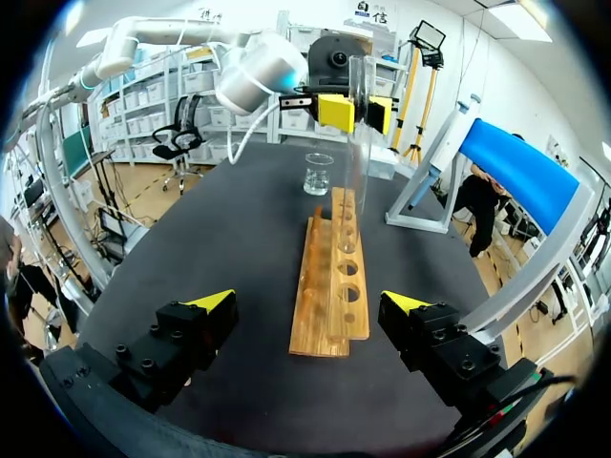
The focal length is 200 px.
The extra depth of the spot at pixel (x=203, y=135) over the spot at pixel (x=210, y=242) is 5.9ft.
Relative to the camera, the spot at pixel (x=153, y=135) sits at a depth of 4.9ft.
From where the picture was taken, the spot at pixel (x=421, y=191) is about 1.0ft away.
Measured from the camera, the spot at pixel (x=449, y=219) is 1.2ft away.
